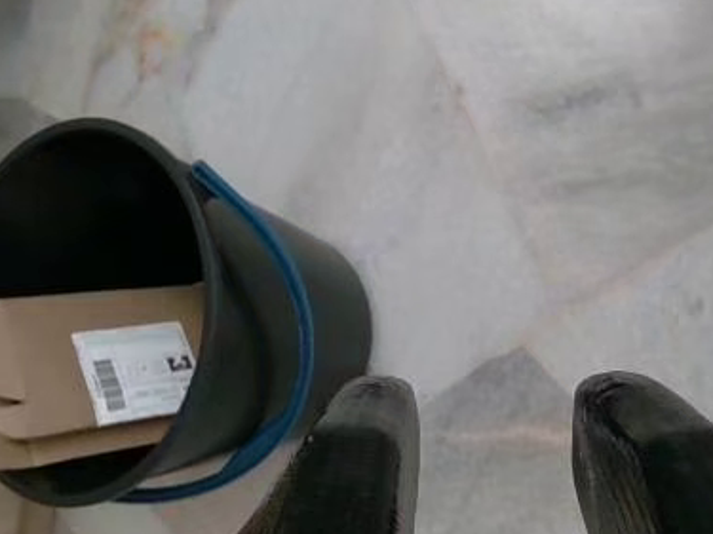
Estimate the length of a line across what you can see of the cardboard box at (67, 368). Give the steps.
Actual size ≈ 14.2 cm
Endpoints: (61, 294), (75, 457)
Size in pixels = √((75 - 61)² + (457 - 294)²) = 164 px
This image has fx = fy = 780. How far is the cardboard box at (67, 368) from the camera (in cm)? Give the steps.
Distance from the camera = focal length × actual size / size in pixels = 780 × 14.2 / 164 = 67.5 cm
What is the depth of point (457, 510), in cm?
73.7
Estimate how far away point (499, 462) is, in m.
0.722
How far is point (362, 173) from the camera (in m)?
0.810
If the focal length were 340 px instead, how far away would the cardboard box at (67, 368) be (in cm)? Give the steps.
Distance from the camera = focal length × actual size / size in pixels = 340 × 14.2 / 164 = 29.4 cm
